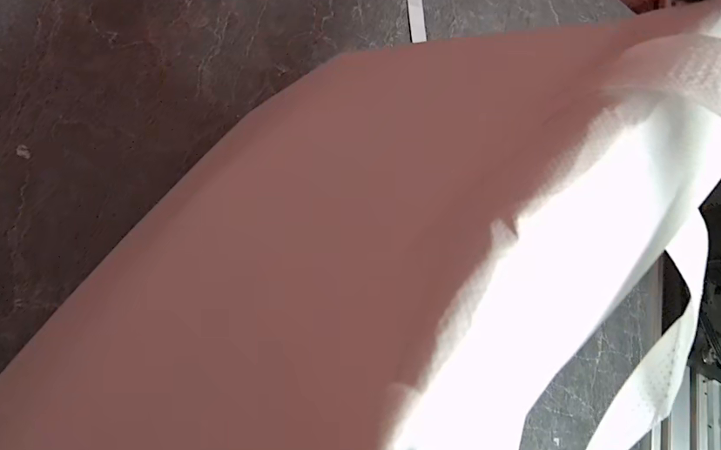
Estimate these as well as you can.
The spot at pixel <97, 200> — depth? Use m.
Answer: 0.305 meters
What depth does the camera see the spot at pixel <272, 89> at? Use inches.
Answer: 14.6 inches
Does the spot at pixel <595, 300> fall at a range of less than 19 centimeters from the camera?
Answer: yes
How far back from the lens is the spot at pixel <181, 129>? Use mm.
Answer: 336 millimeters
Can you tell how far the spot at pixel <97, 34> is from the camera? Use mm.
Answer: 330 millimeters
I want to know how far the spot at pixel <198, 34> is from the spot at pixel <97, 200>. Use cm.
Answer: 11.7 centimeters
